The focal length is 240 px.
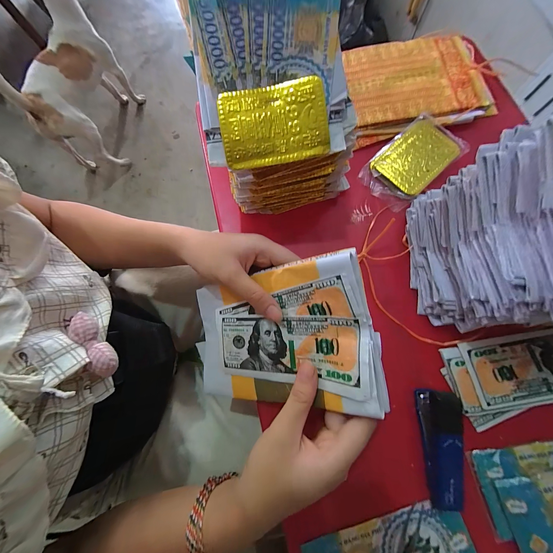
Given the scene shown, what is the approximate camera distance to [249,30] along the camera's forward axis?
0.653ft

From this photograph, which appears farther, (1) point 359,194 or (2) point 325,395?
(1) point 359,194

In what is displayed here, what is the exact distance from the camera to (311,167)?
24.0 cm

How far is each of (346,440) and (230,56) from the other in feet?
1.066

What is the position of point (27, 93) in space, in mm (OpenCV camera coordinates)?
(-693, -507, 662)

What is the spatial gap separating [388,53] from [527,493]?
0.525 m

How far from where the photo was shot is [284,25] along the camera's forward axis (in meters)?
0.198

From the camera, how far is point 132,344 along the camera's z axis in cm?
30.4

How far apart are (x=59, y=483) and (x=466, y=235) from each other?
38.9 centimetres

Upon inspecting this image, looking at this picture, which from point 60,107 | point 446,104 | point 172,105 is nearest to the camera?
point 446,104

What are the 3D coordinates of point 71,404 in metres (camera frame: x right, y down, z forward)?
(-0.158, 0.099, 0.184)

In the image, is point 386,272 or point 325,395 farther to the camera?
point 386,272

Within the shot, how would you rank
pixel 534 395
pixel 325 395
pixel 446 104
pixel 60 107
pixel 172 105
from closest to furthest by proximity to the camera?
pixel 325 395 → pixel 534 395 → pixel 446 104 → pixel 60 107 → pixel 172 105

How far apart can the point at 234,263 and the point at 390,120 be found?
0.291 m

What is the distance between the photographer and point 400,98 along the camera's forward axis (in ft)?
1.052

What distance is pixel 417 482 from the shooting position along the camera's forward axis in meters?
0.221

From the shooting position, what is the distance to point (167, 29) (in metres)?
1.173

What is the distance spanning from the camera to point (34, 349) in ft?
0.544

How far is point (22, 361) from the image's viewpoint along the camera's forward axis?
158 millimetres

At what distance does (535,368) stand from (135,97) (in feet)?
4.782

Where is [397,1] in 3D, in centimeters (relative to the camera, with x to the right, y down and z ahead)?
(39.7, -90.5, 78.3)

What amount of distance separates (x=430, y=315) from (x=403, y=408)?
0.332ft

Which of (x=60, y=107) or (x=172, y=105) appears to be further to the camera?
(x=172, y=105)
